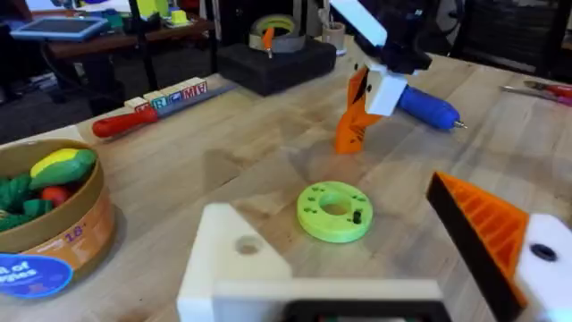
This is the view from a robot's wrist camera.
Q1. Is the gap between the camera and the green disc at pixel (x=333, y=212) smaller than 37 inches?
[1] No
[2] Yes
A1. 2

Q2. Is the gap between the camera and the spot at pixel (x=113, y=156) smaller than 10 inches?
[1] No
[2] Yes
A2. 1

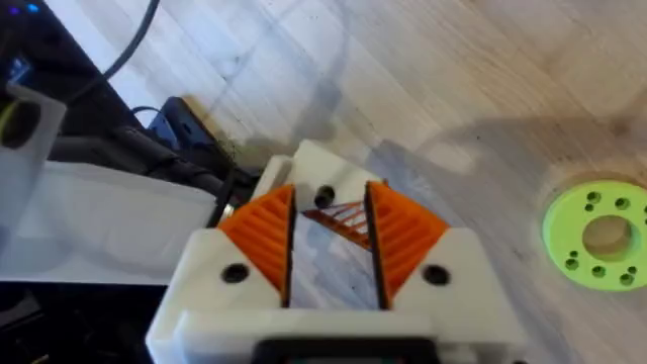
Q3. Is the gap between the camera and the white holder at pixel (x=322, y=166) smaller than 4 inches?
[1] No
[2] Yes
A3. 1

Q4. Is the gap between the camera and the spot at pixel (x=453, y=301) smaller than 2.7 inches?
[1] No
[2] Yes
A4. 1

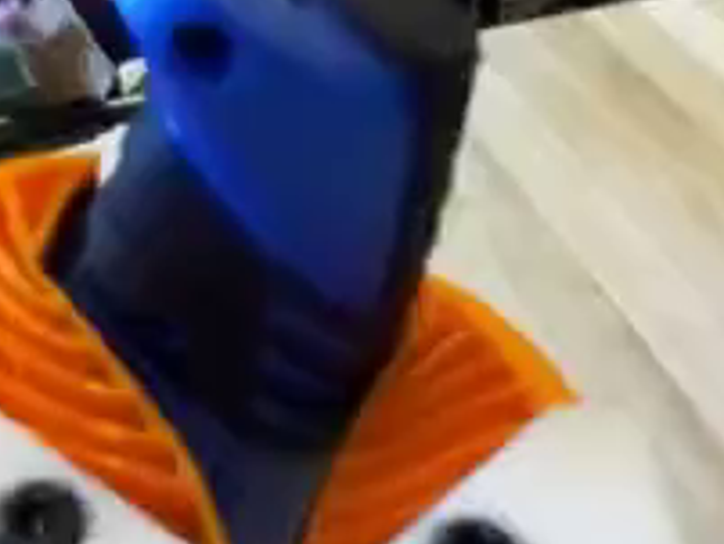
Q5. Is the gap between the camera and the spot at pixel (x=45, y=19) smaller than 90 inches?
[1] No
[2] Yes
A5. 2

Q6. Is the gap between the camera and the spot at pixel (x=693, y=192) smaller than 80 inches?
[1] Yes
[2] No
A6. 1

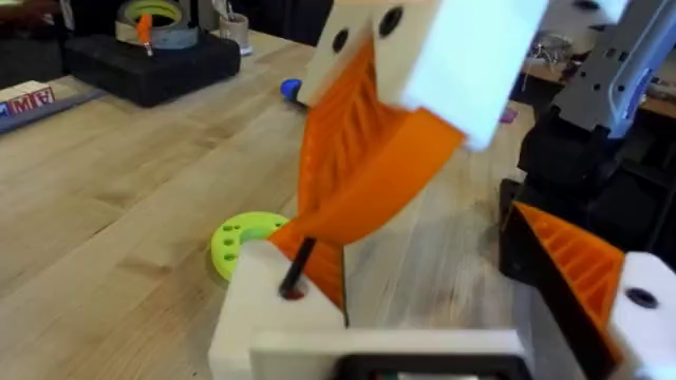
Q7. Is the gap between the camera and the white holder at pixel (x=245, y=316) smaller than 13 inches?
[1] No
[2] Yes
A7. 2

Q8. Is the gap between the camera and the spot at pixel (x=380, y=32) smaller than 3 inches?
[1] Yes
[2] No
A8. 2

